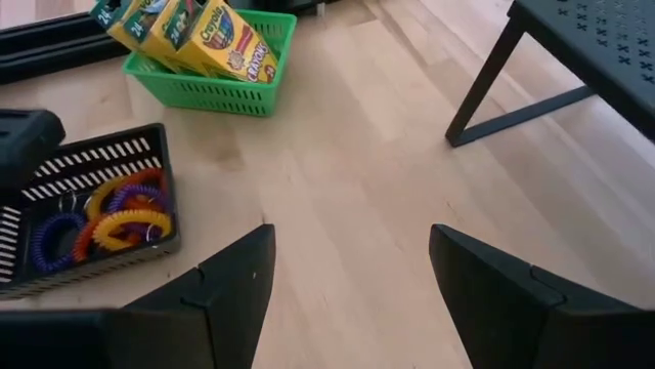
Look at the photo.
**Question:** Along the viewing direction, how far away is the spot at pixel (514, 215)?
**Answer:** 12.0 in

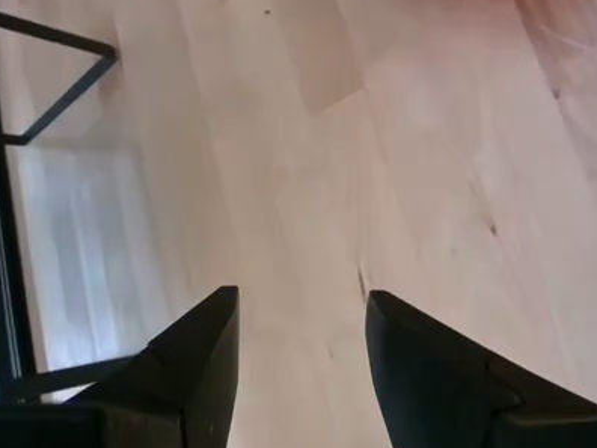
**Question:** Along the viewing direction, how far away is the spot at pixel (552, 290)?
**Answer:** 10.6 in

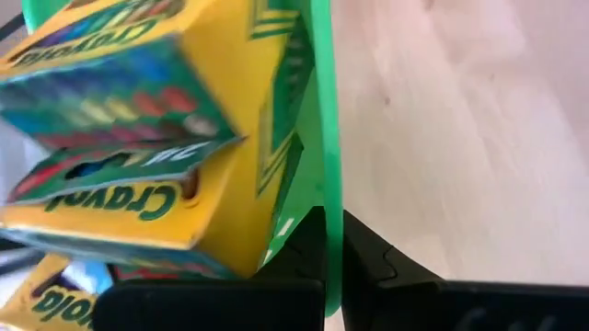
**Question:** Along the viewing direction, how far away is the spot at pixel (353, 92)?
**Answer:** 9.7 in

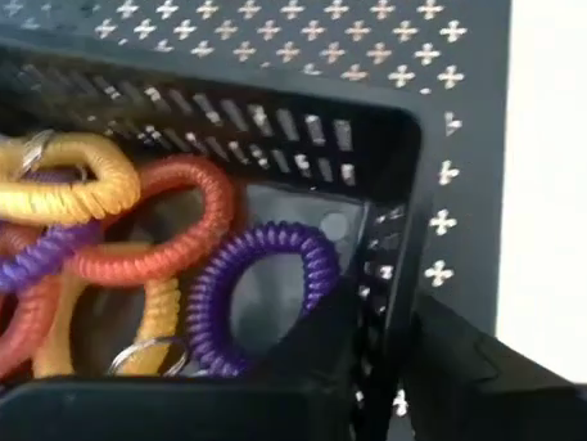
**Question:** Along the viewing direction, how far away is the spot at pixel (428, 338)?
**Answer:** 2.9 in

